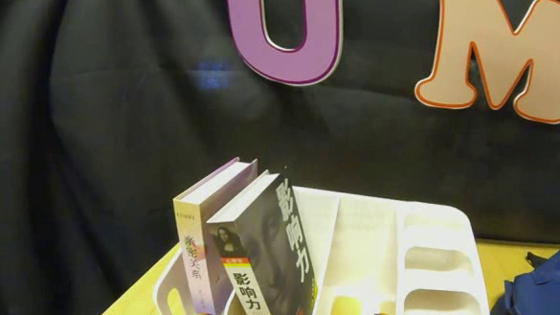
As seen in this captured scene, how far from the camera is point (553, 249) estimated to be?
491 millimetres

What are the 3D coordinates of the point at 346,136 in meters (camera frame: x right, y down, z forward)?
(0.115, -0.043, 0.528)

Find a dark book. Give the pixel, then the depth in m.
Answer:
(270, 271), 0.279 m

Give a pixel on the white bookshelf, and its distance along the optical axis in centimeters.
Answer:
[422, 271], 29.7 centimeters

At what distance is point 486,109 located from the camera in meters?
0.440

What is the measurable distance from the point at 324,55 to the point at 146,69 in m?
0.333

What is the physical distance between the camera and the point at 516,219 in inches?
19.65

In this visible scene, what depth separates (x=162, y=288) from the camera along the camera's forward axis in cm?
27.9

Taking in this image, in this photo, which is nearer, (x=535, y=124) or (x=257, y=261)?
(x=257, y=261)

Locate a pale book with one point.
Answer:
[207,242]

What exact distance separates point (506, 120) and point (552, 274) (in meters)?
0.323

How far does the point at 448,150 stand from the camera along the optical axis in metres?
0.492

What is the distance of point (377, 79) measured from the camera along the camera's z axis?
1.547 feet

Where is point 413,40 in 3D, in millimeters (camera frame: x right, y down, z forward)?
(206, -219, 427)

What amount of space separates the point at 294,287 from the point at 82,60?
594mm

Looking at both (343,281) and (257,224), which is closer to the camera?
(257,224)

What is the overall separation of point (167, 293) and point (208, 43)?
457mm

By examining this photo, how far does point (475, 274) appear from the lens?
262mm

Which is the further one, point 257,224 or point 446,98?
point 446,98

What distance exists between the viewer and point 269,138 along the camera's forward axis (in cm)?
56.2
